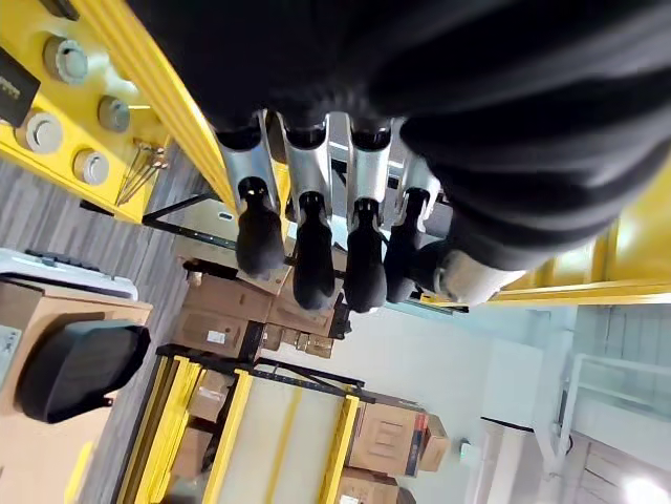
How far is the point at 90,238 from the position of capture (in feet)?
3.81

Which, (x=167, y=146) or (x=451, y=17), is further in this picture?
(x=167, y=146)

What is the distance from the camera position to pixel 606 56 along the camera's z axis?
0.242 ft

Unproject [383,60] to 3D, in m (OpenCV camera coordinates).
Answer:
(0.010, -0.050, 0.079)

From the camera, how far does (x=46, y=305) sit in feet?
1.33

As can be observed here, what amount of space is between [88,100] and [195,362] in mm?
1613

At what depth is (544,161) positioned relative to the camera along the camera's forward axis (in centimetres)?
8.9

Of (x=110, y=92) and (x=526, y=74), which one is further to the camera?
(x=110, y=92)

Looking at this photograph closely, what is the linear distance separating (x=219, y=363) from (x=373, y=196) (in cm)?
215.1

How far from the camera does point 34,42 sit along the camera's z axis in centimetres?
56.7

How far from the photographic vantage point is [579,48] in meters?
0.06

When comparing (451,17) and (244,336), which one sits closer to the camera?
(451,17)

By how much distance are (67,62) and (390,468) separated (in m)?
2.61

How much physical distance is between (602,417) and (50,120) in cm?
335.7

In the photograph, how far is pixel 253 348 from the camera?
84.34 inches

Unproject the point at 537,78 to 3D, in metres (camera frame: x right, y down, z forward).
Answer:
(0.039, -0.038, 0.065)

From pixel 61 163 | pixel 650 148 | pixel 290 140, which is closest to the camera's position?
pixel 650 148

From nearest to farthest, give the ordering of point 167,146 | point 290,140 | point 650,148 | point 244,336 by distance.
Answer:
point 650,148, point 290,140, point 167,146, point 244,336

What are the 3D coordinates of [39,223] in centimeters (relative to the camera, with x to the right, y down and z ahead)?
(-86.2, -13.6, 93.9)

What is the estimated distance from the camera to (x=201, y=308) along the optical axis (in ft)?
6.92

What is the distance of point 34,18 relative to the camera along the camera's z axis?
21.90 inches

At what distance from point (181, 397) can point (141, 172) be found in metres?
1.47
